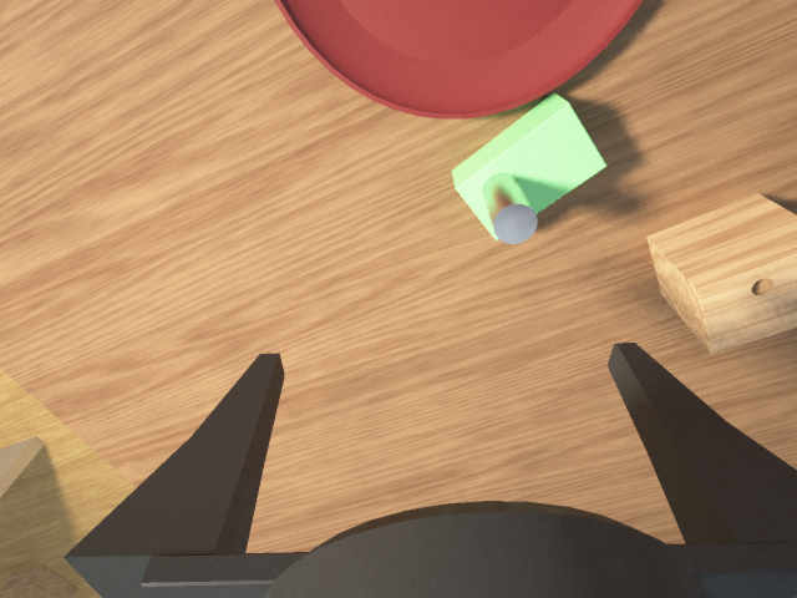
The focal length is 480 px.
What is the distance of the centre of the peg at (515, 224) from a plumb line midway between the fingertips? 37 millimetres.
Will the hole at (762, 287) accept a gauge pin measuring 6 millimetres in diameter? Yes.
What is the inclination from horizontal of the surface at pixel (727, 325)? 0 degrees.
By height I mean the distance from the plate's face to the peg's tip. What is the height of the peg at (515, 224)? 42 millimetres.
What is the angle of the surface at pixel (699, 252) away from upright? 0 degrees.
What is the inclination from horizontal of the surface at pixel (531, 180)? 0 degrees.
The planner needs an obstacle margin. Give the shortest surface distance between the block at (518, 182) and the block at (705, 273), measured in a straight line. 67 millimetres.
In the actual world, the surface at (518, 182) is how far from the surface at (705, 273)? 103 millimetres.
